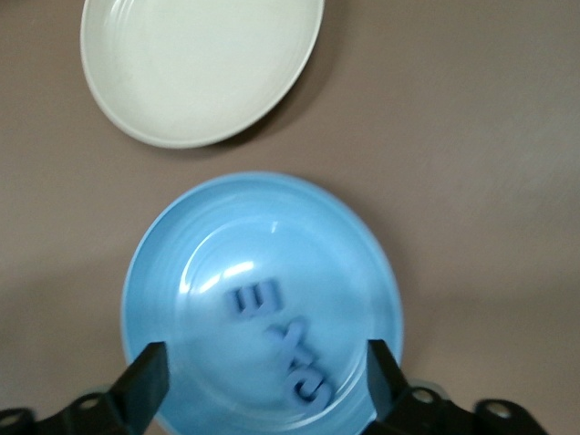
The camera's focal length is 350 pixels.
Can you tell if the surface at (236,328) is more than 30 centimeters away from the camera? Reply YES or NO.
NO
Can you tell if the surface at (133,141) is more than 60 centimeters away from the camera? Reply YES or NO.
NO
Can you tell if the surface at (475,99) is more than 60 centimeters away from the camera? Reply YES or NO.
NO
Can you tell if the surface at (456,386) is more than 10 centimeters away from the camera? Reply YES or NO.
YES
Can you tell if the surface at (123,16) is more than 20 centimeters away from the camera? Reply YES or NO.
YES
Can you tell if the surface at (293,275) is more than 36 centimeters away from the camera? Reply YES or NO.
NO
